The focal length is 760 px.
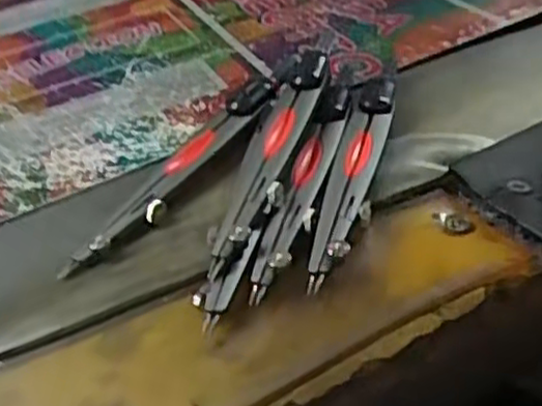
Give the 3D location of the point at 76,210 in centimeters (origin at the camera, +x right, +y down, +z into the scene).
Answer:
(-6.6, 0.3, 26.2)

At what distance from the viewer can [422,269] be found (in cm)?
22.7

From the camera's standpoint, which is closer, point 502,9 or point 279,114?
point 279,114

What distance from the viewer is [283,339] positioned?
0.671ft

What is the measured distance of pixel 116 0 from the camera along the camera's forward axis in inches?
15.47

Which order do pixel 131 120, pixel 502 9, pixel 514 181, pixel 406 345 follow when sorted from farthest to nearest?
pixel 502 9 → pixel 131 120 → pixel 514 181 → pixel 406 345

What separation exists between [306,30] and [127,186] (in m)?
0.131

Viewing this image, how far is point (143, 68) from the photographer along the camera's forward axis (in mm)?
336

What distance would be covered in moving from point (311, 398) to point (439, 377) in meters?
0.050

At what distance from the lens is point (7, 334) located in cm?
21.7

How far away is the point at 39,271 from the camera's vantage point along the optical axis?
23.7 cm

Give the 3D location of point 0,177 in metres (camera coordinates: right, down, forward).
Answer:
(-0.099, -0.009, 0.282)

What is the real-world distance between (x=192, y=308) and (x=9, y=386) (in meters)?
0.052

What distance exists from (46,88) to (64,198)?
0.268 feet

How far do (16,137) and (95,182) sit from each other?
0.163ft

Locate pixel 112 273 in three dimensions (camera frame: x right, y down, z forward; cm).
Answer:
(-4.8, 2.2, 23.3)

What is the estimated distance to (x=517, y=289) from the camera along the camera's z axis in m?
0.224

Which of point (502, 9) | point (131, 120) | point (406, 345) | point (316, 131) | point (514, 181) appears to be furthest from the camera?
point (502, 9)

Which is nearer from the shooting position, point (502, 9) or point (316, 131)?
point (316, 131)

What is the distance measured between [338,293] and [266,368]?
0.101 feet

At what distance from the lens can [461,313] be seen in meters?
0.213

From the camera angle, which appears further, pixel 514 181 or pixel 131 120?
pixel 131 120

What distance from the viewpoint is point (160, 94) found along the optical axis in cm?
31.7
